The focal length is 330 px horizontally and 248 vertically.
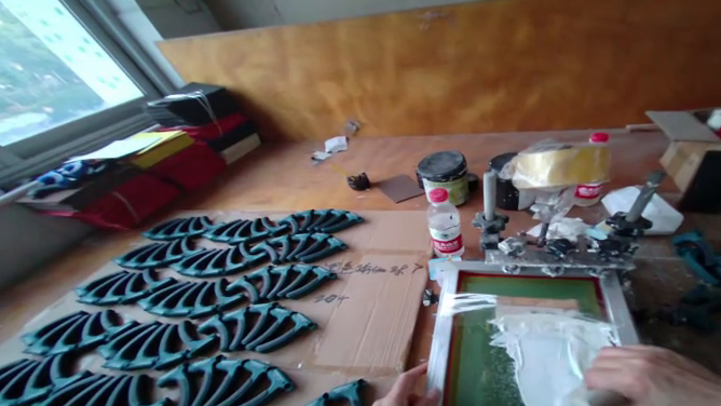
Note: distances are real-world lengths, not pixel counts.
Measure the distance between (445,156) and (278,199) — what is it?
55.4 cm

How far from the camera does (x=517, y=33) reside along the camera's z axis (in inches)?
37.20

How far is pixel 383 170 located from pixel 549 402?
94.5cm

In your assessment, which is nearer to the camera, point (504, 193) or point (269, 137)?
point (504, 193)

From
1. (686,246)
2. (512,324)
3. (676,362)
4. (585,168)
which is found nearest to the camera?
(676,362)

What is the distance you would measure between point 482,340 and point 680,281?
41.9cm

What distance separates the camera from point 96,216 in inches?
43.96

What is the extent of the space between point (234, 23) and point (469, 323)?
1824 mm

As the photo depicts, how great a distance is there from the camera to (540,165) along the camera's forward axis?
357 millimetres

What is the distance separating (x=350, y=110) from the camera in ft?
4.45

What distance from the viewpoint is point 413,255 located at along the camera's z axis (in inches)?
28.27

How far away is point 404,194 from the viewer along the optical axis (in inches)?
38.24

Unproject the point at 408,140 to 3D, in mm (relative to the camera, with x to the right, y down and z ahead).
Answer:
(198, -321, 1341)

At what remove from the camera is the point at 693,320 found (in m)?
0.40

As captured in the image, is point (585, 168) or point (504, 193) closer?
point (585, 168)

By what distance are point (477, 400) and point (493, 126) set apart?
3.896ft

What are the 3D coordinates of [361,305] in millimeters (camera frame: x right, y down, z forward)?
(2, 266, 629)

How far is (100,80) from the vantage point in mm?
1792

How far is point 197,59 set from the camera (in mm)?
1417

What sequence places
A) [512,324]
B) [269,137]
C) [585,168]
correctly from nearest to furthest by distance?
[585,168], [512,324], [269,137]

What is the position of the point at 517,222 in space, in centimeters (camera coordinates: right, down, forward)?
(38.2, 6.2, 74.9)

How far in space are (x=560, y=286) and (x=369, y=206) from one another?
1.973ft

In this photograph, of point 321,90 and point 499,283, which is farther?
point 321,90
